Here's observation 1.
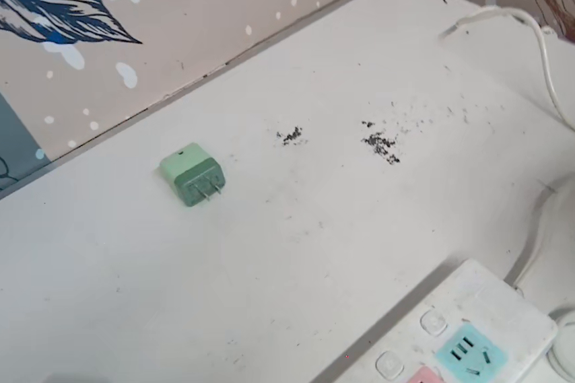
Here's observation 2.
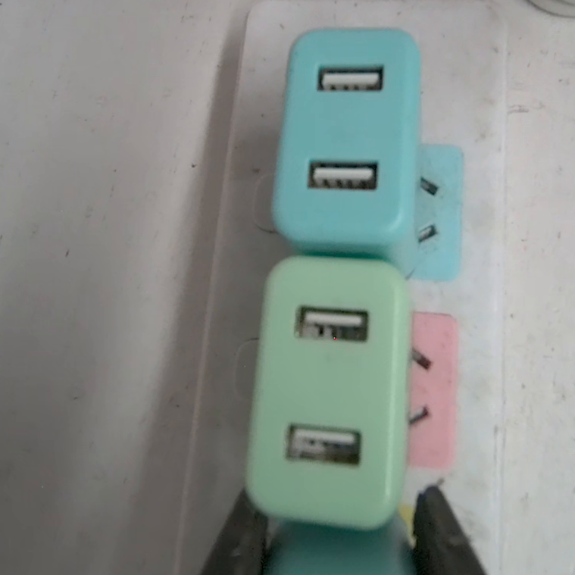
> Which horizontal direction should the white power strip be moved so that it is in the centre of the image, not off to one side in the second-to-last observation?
Left
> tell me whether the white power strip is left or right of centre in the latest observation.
Right
